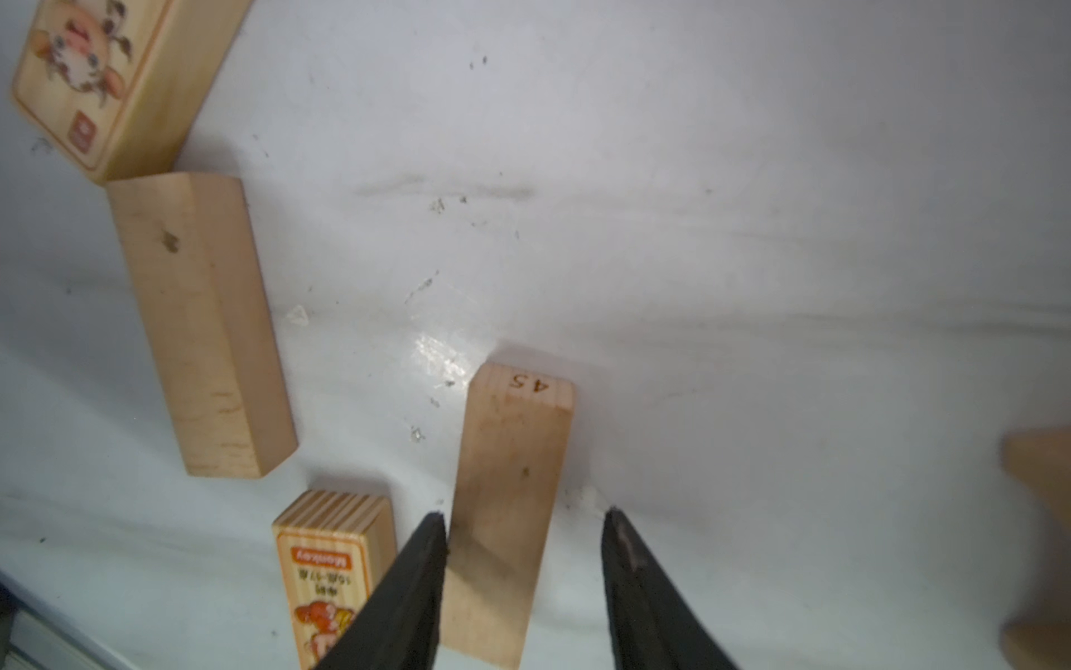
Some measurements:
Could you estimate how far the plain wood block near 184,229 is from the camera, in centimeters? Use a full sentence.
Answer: The range from the camera to the plain wood block near 184,229 is 8.9 centimeters.
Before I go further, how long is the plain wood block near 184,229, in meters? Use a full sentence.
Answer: In real life, the plain wood block near 184,229 is about 0.074 meters long.
